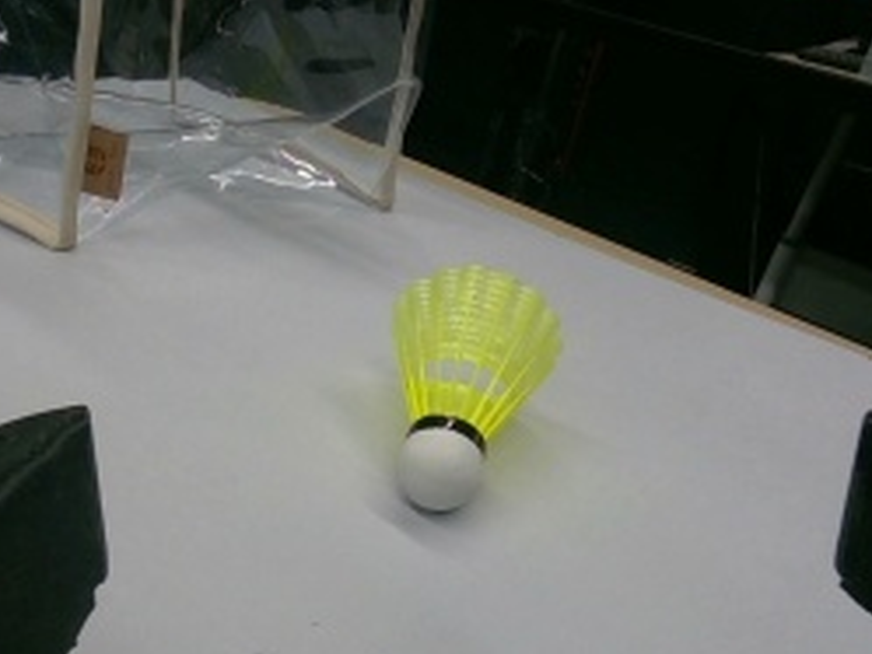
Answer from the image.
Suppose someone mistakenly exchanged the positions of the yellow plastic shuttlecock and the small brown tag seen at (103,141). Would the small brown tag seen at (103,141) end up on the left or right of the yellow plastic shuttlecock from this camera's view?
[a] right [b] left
[a]
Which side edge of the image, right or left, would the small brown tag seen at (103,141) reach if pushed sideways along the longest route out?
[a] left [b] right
[b]
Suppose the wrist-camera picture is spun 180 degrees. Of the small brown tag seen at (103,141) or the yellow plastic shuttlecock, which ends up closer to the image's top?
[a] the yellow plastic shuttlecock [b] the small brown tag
[a]
